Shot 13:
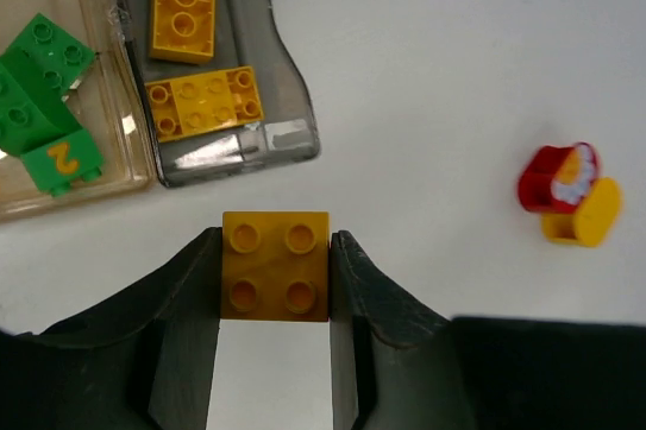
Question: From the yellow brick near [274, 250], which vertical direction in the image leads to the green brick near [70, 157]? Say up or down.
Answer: Up.

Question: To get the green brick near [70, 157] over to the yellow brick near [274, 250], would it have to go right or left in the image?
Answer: Right.

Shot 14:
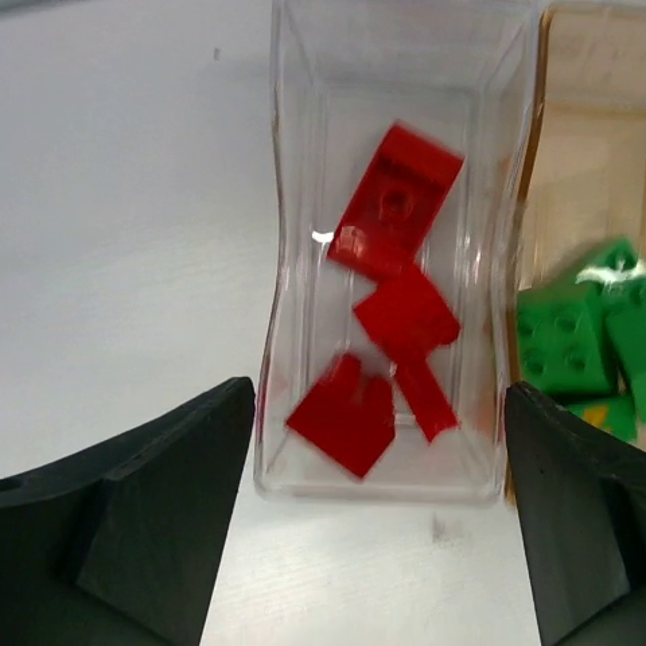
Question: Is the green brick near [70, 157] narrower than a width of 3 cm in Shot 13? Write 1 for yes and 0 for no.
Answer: 1

